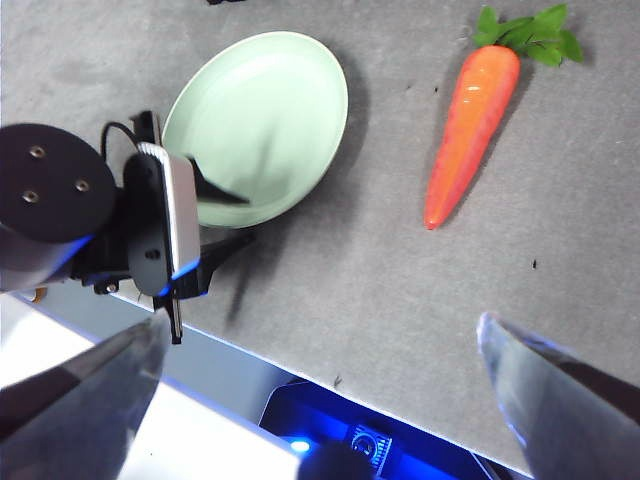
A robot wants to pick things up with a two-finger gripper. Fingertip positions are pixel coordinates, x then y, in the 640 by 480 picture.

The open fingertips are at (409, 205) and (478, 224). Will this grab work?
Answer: No

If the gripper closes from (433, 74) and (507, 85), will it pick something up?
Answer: No

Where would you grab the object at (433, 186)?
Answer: [[432, 141], [502, 154]]

